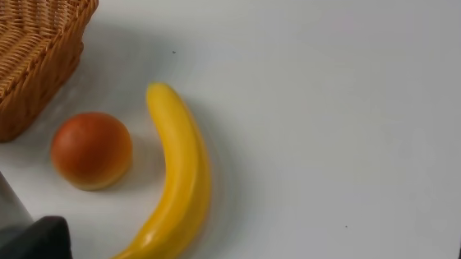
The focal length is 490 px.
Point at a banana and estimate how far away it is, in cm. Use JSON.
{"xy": [175, 184], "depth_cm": 38.5}
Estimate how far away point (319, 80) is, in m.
0.51
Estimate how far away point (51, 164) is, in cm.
45.0
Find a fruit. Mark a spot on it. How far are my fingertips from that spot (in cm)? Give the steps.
Where the fingertips would meet: at (265, 231), depth ≈ 12.0 cm
Fruit: at (93, 151), depth ≈ 40.3 cm
Ahead = object depth − fingertip depth = 40.3 − 12.0 = 28.3 cm
Right of the fingertips ≈ -12.8 cm
Down from the fingertips ≈ 0.7 cm
Straight-line distance = √(ahead² + right² + down²) = √(28.3² + (-12.8)² + 0.7²) = 31.1 cm
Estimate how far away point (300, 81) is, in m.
0.51
